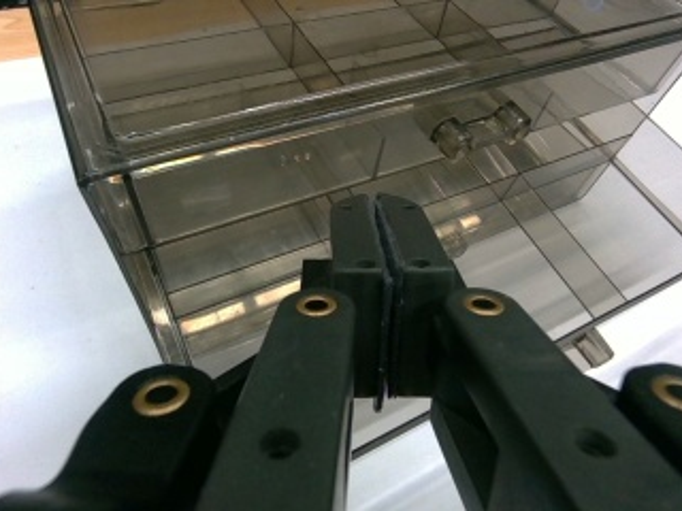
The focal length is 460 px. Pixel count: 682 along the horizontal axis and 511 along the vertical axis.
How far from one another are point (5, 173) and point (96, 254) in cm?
7.8

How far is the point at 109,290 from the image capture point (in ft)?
0.674

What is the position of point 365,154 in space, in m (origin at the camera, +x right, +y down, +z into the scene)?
(0.008, -0.031, 0.142)

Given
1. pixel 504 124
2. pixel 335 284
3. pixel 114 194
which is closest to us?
pixel 335 284

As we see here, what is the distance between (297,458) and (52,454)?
15.9 centimetres

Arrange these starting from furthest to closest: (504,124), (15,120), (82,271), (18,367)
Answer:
1. (15,120)
2. (82,271)
3. (18,367)
4. (504,124)

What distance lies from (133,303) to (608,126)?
0.747 ft

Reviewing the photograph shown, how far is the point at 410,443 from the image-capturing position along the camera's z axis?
18.0 centimetres

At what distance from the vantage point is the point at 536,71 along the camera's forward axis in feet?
0.506

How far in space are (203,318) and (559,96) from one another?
0.551 ft

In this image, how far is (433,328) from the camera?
0.085 m

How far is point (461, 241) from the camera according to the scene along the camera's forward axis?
240 millimetres

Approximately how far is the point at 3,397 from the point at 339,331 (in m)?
0.169

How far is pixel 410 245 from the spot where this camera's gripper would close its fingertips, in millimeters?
17

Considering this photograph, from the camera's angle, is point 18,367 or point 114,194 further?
point 18,367

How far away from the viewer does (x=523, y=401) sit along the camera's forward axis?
5.8cm

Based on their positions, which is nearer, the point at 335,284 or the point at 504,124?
the point at 335,284

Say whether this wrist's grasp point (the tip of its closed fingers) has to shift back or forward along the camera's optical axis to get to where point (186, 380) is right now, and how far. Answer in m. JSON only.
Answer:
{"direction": "back", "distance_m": 0.042}

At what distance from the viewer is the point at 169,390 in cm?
6.4

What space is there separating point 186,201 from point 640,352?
0.700 feet

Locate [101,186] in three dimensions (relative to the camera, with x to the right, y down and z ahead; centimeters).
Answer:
(-5.3, -1.5, 10.2)

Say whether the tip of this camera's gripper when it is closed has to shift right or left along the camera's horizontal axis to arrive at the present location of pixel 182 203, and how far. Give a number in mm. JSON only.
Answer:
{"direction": "left", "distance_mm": 46}

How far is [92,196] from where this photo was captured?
0.337 ft

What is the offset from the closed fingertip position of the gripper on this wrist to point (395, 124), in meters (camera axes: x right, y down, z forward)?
(0.012, -0.034, 0.030)

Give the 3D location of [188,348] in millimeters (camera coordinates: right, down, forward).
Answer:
(-64, 39, 193)

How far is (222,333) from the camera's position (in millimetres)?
199
